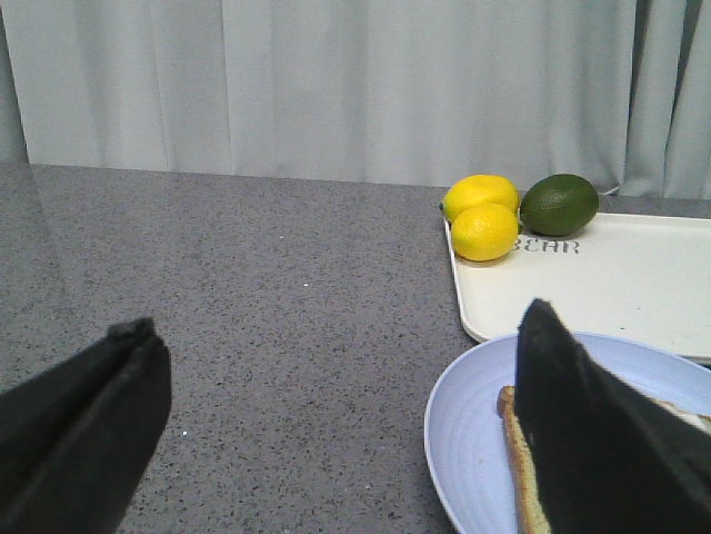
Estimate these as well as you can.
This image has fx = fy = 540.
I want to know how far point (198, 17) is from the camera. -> Point (198, 17) sits 0.673 m from the camera.
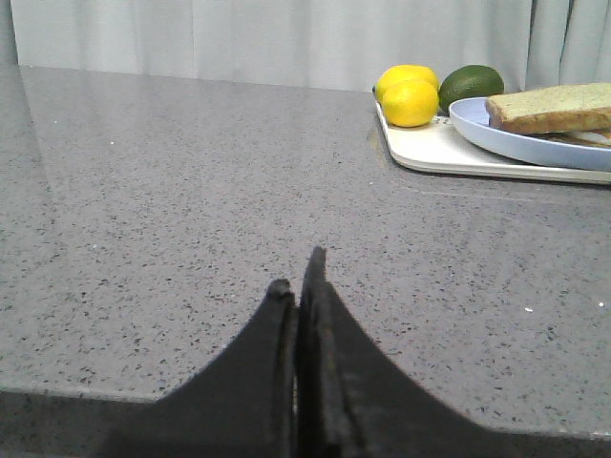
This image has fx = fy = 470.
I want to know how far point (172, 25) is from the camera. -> Point (172, 25) sits 0.732 m from the camera.
